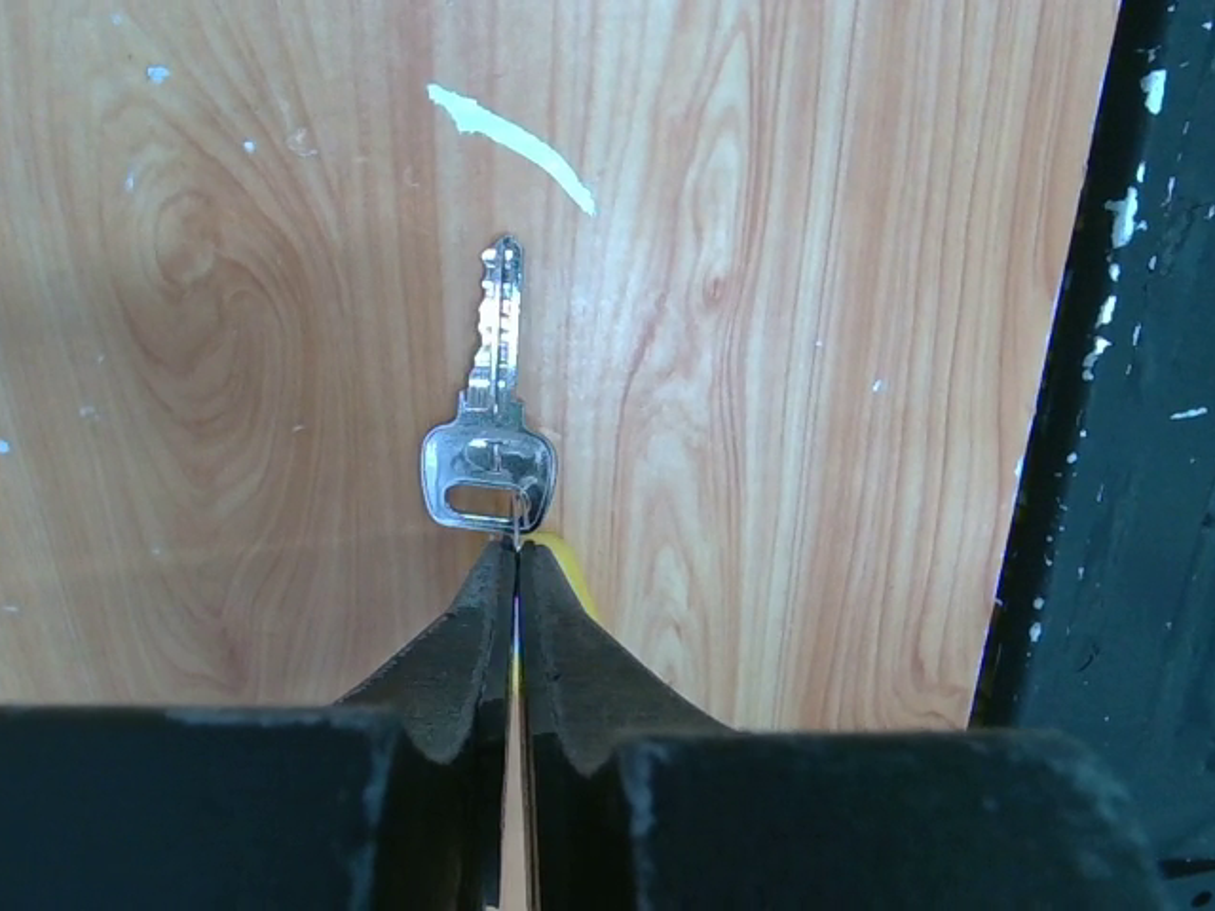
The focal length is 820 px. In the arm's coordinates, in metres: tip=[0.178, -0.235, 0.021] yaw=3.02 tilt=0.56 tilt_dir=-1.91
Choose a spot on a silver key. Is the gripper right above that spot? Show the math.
Silver key: at (485, 450)
Where the gripper would land: (510, 532)
Error right in the image: about -0.005 m
Error up in the image: about 0.018 m
Image right, in the arm's axes = (cos(yaw), sin(yaw)) = (cos(3.02), sin(3.02)) = (-0.993, 0.121)
Image up, in the arm's axes = (-sin(yaw), cos(yaw)) = (-0.121, -0.993)
Move = error right * image right + error up * image up = -0.005 * (-0.993, 0.121) + 0.018 * (-0.121, -0.993) = (0.003, -0.018) m
Goal = tip + move = (0.178, -0.235) + (0.003, -0.018) = (0.181, -0.253) m
Distance to move = sqrt(0.003^2 + (-0.018)^2) = 0.018 m
Lined up (within 0.02 m)? 0.018 < 0.02, so yes
